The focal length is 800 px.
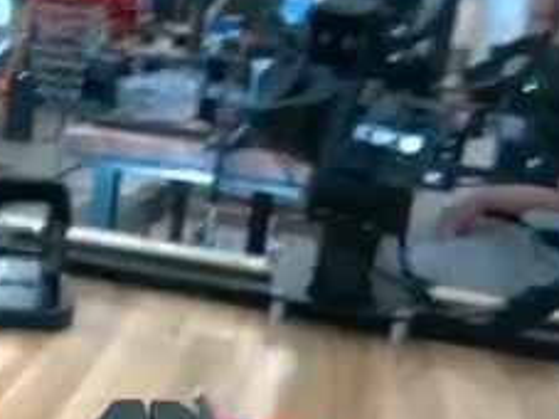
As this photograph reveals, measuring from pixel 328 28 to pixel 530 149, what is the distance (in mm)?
174

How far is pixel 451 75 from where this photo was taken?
0.660 meters

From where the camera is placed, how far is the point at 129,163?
1.808m

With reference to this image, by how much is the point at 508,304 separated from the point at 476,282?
3.6cm

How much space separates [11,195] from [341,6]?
295 mm

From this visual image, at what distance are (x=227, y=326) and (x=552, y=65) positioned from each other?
0.317 meters

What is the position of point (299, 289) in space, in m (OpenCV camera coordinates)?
(0.016, 0.075, 0.765)

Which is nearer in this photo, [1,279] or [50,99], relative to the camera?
[1,279]

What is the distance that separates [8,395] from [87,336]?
0.130 meters

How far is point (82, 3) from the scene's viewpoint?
14.941ft

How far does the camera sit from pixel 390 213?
74.9cm

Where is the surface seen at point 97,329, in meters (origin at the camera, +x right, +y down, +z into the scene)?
(-0.149, 0.098, 0.642)

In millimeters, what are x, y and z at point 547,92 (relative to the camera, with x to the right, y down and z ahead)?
(190, -83, 663)

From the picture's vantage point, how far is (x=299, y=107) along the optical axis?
0.646m

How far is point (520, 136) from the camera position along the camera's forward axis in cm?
64.8

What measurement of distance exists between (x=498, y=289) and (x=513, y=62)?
9.22 inches

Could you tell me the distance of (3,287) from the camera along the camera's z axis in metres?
0.670

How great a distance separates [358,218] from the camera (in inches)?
29.53

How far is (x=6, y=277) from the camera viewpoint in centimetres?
68.8
